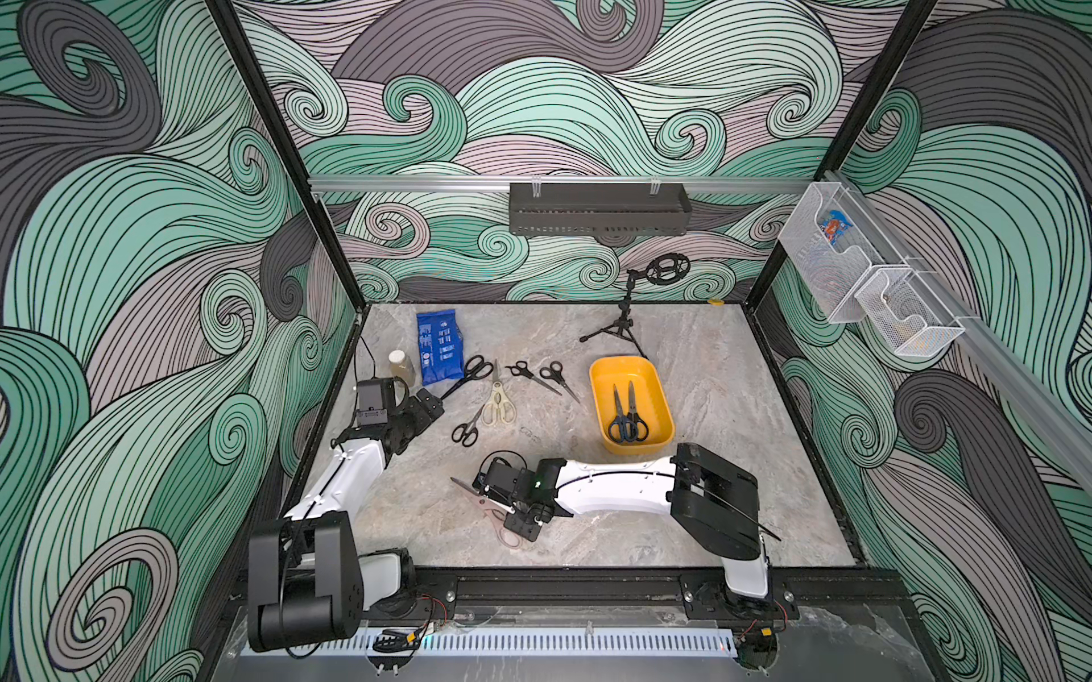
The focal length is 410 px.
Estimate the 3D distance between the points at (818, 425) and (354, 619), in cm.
103.8
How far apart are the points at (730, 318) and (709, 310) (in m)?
0.063
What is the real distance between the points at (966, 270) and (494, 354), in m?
0.932
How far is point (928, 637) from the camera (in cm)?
71.3
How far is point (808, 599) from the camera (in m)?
0.759
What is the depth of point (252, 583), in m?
0.406
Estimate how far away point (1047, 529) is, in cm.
55.2
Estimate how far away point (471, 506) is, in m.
0.858
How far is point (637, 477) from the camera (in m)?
0.518
